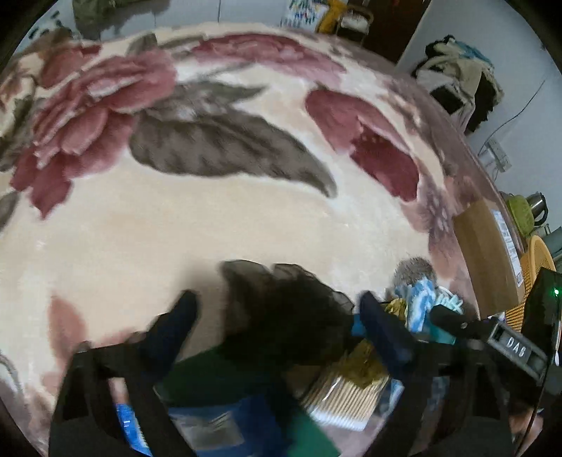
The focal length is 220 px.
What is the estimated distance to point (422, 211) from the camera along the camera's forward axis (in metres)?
0.252

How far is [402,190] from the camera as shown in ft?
0.833

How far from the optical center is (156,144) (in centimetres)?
23.9

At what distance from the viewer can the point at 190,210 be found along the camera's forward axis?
0.671 ft

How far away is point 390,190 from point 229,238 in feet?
0.663

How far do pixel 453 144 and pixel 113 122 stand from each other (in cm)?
74.1

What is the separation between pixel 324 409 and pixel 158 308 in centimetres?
16.1

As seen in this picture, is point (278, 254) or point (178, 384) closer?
point (178, 384)

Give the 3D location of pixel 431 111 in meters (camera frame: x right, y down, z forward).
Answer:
(0.428, -0.348, 0.425)

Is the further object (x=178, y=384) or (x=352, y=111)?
(x=352, y=111)

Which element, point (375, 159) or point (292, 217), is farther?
point (375, 159)

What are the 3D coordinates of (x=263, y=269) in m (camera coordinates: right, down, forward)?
(-0.014, 0.030, 0.182)

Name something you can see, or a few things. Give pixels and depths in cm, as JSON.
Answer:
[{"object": "dark green cloth", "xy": [218, 383], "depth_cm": 11.2}, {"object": "plush cream blanket", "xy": [197, 225], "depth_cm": 19.8}]

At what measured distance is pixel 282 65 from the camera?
0.363m

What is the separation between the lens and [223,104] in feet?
0.899

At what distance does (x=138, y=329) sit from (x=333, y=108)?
1.305 feet

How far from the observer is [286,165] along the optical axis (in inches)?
9.15

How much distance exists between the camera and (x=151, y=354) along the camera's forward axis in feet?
0.204
